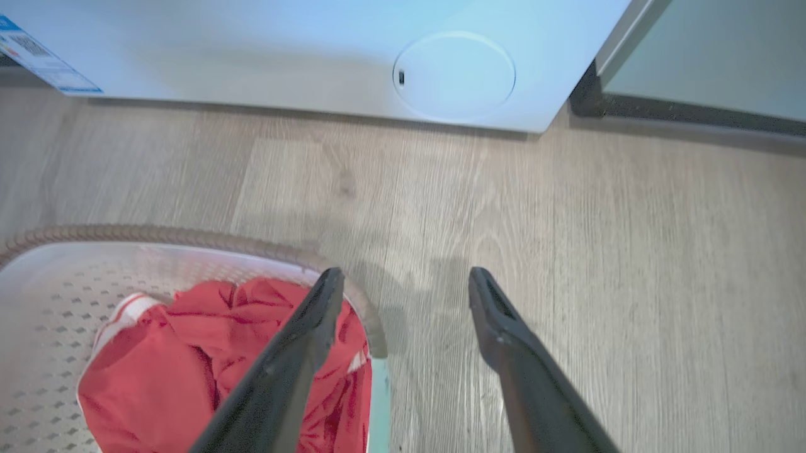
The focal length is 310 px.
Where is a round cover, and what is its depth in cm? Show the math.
Location: (454, 75)
Opposite edges: (394, 71), (514, 77)
Span in the image = √((514 - 394)² + (77 - 71)²) = 120 px
True span ≈ 10.5 cm
Distance from the camera = focal length × true span / span in the image = 310 × 10.5 / 120 = 27.1 cm
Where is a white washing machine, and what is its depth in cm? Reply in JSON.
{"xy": [251, 56], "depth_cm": 28.1}
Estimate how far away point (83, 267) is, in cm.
23.0
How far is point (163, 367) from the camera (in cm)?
25.3
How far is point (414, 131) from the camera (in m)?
0.383
